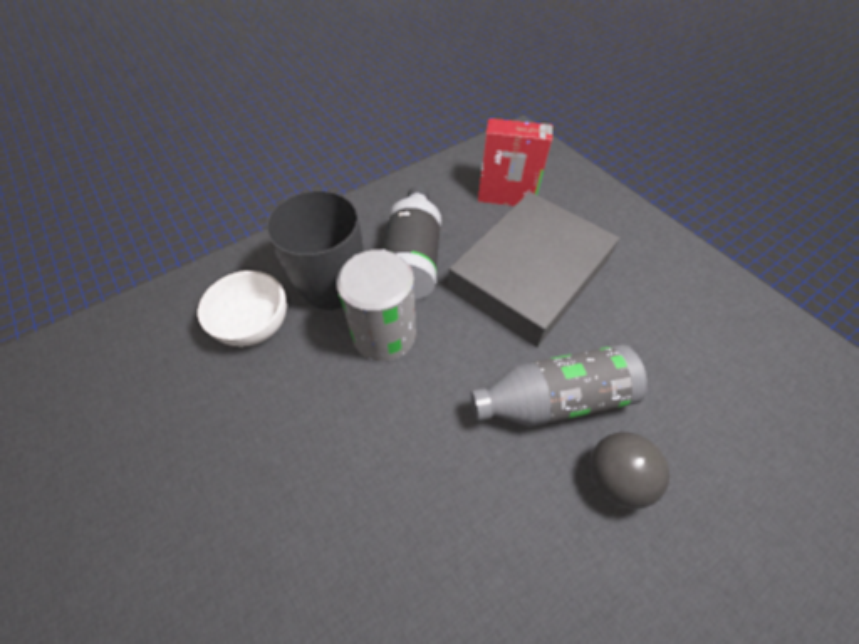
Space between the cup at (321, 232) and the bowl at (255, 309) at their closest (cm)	1.3
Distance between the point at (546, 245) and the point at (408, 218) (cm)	17.2
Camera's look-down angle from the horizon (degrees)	57
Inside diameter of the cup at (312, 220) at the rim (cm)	9.3
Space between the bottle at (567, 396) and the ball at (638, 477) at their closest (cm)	2.6
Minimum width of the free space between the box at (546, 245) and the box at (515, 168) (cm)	1.5
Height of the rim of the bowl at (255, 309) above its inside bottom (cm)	3.5
